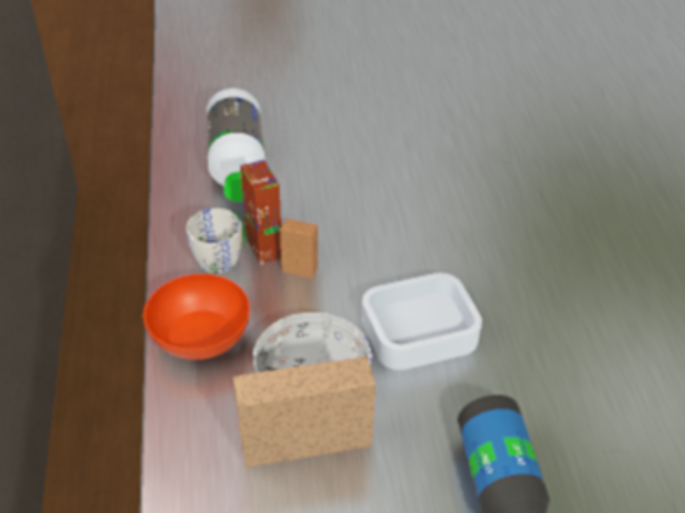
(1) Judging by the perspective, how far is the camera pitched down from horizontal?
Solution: 43 degrees
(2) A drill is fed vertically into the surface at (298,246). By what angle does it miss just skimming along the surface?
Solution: 0 degrees
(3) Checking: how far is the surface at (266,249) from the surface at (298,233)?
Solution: 0.053 metres
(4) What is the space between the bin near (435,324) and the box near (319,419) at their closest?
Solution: 0.062 metres
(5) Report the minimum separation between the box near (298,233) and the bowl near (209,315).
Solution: 0.064 metres
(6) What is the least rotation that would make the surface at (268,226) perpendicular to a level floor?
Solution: 0 degrees
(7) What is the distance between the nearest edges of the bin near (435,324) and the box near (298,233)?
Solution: 0.067 metres
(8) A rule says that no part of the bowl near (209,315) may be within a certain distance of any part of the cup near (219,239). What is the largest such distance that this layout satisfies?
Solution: 0.027 metres
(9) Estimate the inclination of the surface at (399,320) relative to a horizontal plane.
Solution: 0 degrees
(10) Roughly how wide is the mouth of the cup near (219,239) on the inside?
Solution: 0.050 metres
